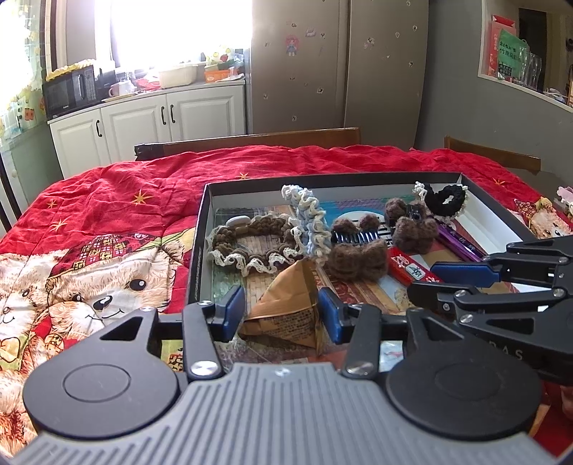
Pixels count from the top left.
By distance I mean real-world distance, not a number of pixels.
Point (x=471, y=59) and point (x=150, y=20) sit about 203 centimeters from each other.
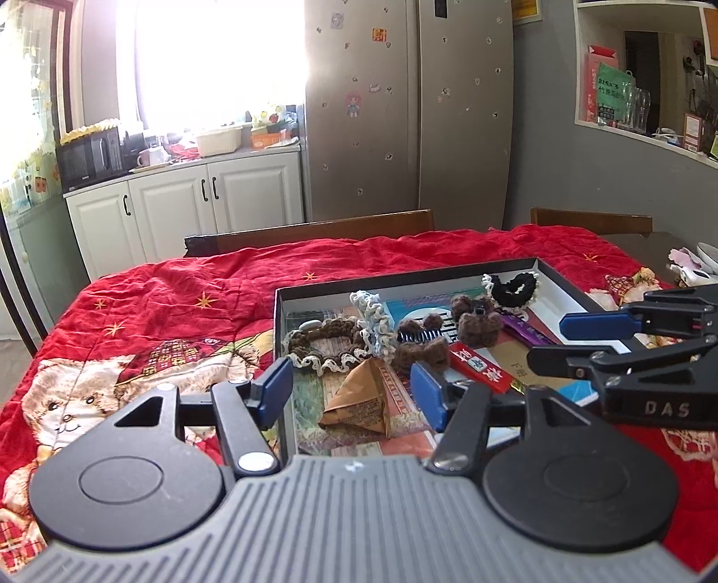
Point (x=202, y=114) and point (x=435, y=76) sit about 136 centimeters from each other.
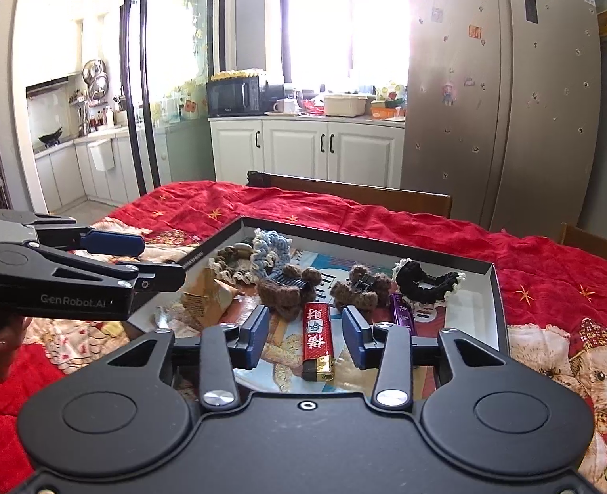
Point (x=522, y=280) and point (x=498, y=419) sit about 34 centimeters from each other.
